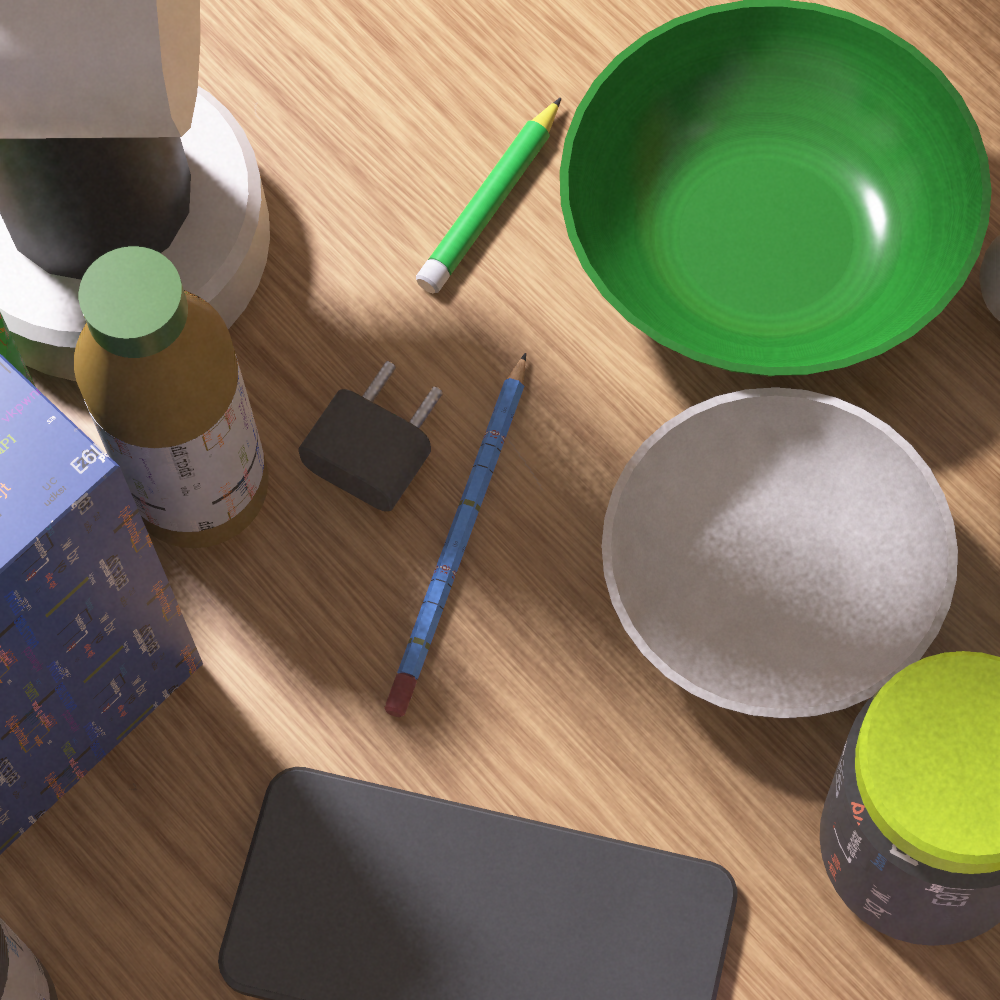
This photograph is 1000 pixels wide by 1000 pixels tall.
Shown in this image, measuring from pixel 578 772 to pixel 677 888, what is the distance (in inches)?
2.03

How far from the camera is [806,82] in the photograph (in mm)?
881

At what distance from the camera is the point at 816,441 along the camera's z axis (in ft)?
2.72

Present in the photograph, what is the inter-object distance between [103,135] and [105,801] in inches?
8.56

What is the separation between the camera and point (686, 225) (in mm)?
877

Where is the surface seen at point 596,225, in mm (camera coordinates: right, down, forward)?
(33, -95, 854)

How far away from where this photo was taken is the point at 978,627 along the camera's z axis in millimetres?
820

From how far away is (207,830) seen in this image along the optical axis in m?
0.80

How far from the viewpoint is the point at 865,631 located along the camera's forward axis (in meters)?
0.81

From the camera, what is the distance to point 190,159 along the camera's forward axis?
85.7 centimetres

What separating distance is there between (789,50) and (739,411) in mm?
142

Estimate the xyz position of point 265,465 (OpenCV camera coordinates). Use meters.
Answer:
(-0.080, -0.012, 0.840)

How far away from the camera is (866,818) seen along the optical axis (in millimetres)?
712

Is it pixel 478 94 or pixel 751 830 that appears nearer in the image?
pixel 751 830

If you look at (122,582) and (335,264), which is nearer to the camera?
(122,582)

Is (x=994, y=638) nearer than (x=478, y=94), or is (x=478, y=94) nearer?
(x=994, y=638)

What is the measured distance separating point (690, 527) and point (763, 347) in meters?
0.07
